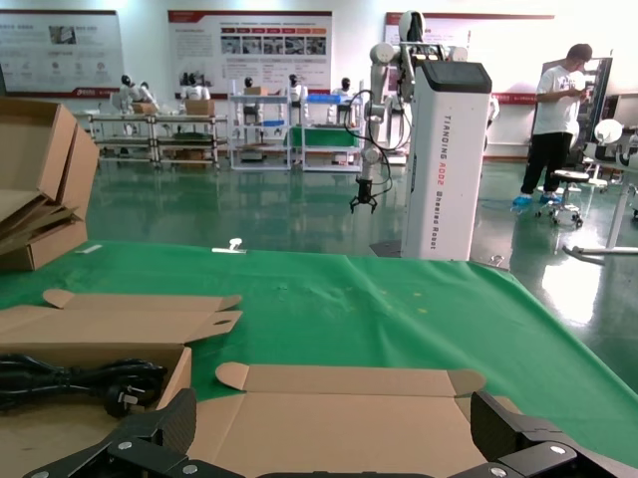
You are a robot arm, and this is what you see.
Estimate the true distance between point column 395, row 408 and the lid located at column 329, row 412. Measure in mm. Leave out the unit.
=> 70
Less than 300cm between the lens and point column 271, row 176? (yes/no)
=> No
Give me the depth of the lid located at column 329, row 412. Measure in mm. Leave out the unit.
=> 401
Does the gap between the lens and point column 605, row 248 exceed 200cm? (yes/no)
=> Yes
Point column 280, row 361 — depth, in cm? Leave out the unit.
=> 48.8
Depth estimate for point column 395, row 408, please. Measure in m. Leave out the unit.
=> 0.410
